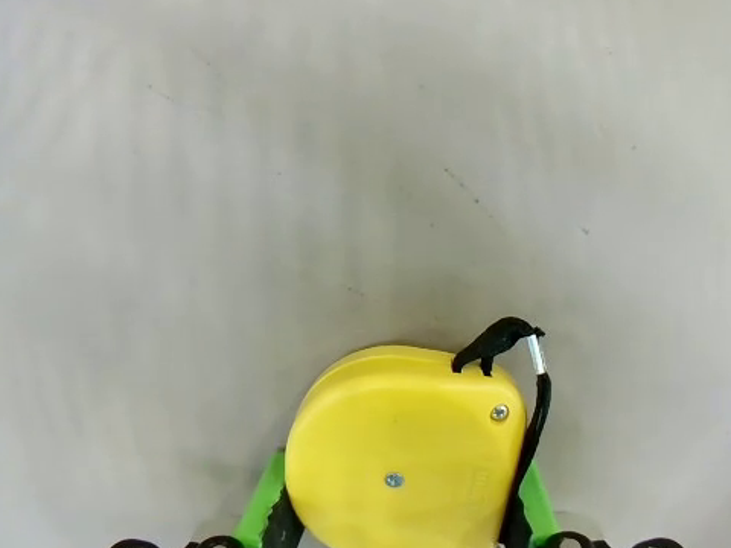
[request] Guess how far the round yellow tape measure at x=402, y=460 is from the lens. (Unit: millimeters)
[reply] 116 millimeters
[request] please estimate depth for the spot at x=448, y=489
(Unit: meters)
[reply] 0.116 meters
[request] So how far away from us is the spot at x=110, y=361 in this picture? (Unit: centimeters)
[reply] 14.4 centimeters
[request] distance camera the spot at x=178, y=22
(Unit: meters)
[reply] 0.122 meters
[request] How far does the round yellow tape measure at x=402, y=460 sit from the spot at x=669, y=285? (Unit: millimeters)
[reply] 88 millimeters
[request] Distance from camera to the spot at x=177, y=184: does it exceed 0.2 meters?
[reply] nope
